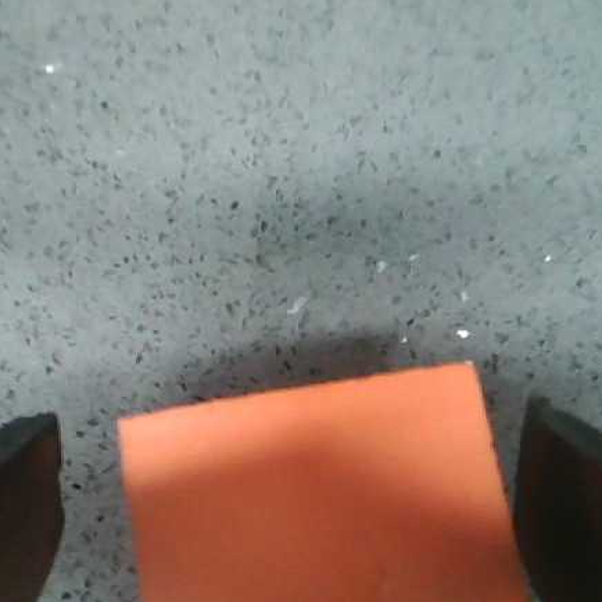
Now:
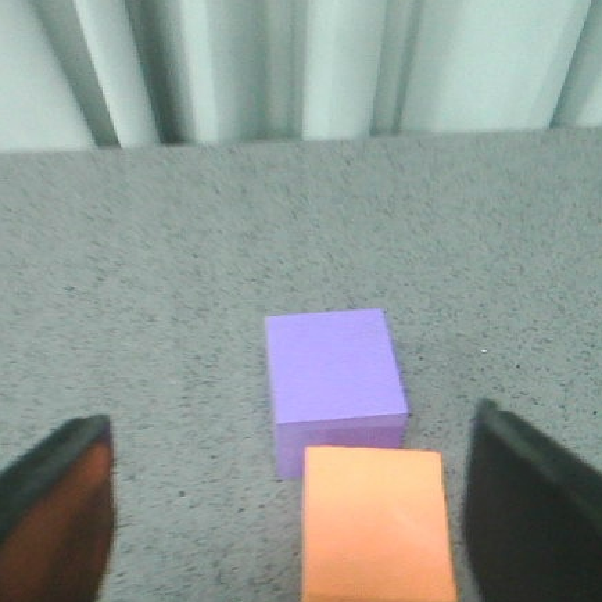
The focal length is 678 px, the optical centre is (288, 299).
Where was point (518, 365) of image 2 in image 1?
[105, 102]
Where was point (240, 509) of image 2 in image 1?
out of view
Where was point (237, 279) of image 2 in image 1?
out of view
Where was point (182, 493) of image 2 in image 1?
out of view
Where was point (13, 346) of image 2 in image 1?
out of view
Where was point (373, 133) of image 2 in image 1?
out of view
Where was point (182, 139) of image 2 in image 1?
out of view
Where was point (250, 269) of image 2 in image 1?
out of view
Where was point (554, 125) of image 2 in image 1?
out of view
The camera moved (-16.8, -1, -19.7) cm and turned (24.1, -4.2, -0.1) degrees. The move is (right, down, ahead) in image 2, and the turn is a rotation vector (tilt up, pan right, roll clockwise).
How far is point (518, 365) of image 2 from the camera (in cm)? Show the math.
In image 1: (105, 102)
Lens distortion: small
With the camera's turn undone = (105, 102) rotated by (-24.1, 4.2, 0.1) degrees = (163, 394)
Shift in x = 163 - 518 = -355 px
Pixels from centre = 163 - 288 = -125 px
Depth = (focal length * move right - pixels from centre * move ahead) / shift = (678 * (-16.8) - (-125) * (-19.7)) / (-355) = (-11390.4 - 2462.5) / (-355) = -13852.9 / (-355) = 39.0 cm
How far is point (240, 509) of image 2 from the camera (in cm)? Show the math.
In image 1: out of view, so can't triangulate
Estimated depth: about 34.0 cm
